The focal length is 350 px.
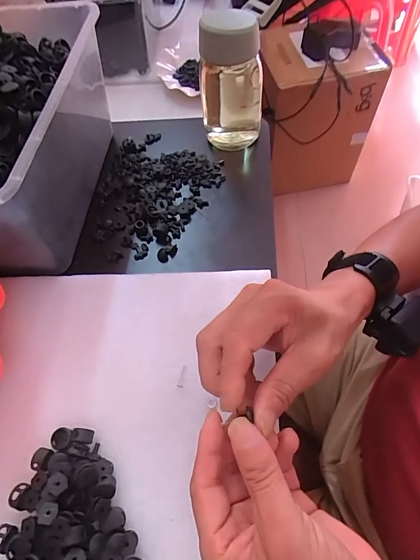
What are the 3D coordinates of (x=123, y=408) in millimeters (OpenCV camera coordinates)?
(-74, 110, 300)

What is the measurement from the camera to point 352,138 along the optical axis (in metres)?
1.26

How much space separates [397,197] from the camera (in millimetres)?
2039

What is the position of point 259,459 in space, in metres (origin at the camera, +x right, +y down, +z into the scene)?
(0.027, 0.101, 0.196)

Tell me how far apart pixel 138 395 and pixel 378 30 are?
203.2 cm

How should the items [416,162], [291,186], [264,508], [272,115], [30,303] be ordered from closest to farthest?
[264,508] → [30,303] → [272,115] → [291,186] → [416,162]

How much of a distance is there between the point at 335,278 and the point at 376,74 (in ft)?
3.56

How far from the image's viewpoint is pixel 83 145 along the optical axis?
0.41 m

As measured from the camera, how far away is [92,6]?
373 mm

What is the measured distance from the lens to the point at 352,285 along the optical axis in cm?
29.0

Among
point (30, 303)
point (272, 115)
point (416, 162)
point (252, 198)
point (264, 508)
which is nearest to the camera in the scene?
point (264, 508)

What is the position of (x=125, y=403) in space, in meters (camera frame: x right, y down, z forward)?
(-0.073, 0.107, 0.302)

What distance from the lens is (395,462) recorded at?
0.33 m

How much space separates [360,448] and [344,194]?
1788 mm

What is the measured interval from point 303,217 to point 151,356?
179.5 centimetres

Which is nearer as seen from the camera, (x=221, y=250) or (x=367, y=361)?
(x=221, y=250)

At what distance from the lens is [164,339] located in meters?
0.32

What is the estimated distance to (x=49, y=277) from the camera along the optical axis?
37.2cm

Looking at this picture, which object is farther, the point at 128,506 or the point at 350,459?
the point at 350,459

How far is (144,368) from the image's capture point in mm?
315

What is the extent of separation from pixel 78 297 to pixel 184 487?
203mm

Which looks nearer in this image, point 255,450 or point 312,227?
point 255,450

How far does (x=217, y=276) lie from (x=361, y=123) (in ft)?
3.77
